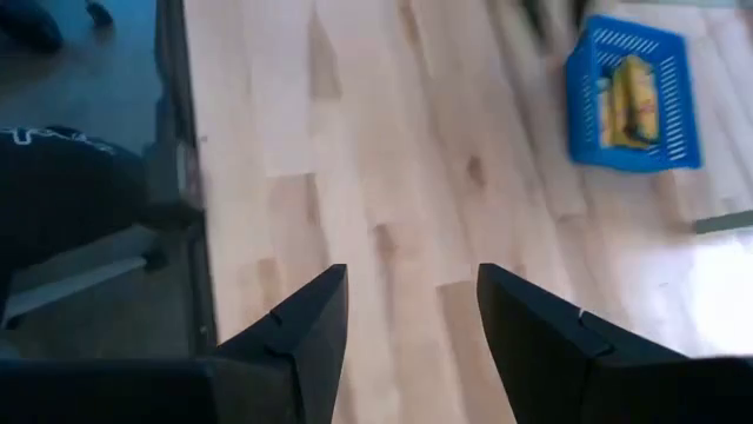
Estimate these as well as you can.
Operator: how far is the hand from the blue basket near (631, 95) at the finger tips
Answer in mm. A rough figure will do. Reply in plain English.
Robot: Straight-line range from the fingertips to the blue basket near (631, 95): 409 millimetres.
